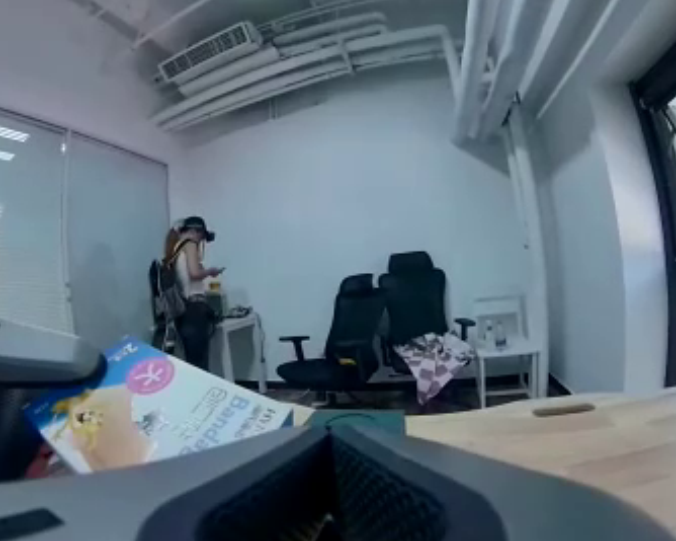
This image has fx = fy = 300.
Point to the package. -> (158, 408)
